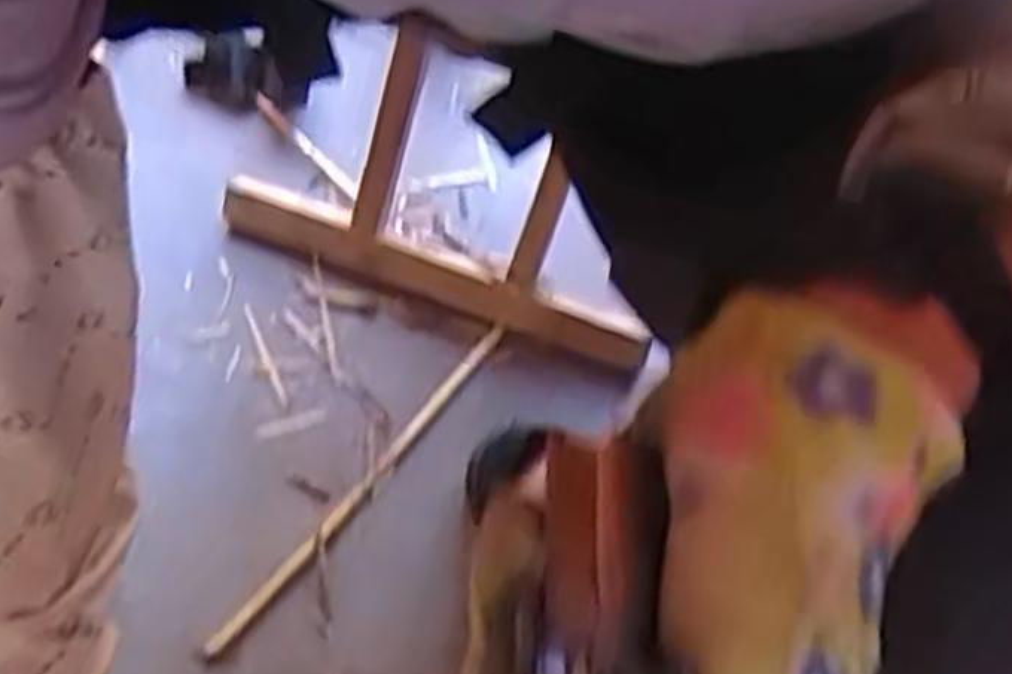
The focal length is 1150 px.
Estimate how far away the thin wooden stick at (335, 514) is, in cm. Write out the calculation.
Endpoints: (504, 332), (204, 660)
Physical size ~ 28.7 cm
Size in the image = sqrt((504 - 204)**2 + (660 - 332)**2) = 445 px
Depth = focal length * physical size / size in the image = 1150 * 28.7 / 445 = 74.2 cm
